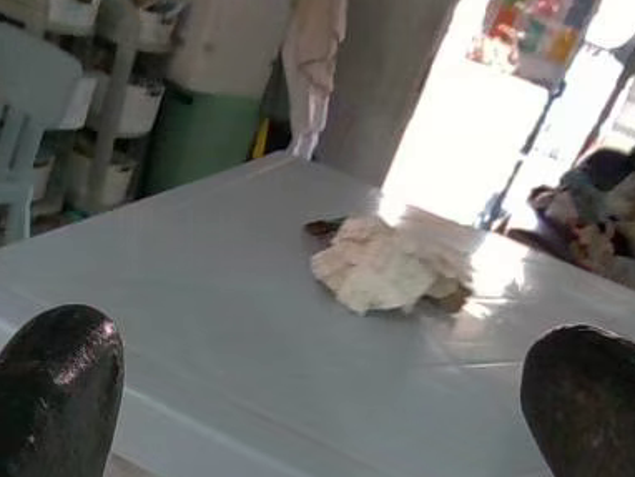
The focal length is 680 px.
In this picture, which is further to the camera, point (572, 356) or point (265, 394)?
point (265, 394)

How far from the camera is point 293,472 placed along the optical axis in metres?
0.311

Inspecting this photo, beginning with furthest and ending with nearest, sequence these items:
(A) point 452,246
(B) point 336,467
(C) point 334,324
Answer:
(A) point 452,246, (C) point 334,324, (B) point 336,467

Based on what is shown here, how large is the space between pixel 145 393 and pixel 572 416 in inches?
10.52

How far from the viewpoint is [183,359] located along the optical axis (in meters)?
0.367

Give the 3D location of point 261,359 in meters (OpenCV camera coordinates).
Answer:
(-0.033, 0.073, 0.402)

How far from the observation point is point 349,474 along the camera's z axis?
1.070ft

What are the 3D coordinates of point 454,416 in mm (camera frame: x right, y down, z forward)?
(86, 113, 424)

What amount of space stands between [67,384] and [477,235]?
95.2 cm

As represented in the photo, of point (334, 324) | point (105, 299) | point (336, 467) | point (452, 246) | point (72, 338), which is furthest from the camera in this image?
point (452, 246)

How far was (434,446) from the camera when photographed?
38.2 centimetres

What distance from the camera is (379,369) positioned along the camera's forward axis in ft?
1.471

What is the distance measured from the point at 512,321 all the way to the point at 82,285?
0.418 m

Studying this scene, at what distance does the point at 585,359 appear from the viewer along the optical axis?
0.303 feet

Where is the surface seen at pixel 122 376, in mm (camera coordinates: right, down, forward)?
(-31, 22, 105)

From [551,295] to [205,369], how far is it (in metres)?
0.559

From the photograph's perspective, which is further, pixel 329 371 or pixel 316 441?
pixel 329 371

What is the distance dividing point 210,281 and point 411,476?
208 mm

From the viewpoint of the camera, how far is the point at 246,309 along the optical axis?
1.509 feet

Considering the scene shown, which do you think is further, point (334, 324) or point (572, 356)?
point (334, 324)

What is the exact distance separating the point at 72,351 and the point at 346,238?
1.612ft

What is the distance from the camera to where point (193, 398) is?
338 mm

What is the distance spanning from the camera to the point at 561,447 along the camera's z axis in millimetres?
94
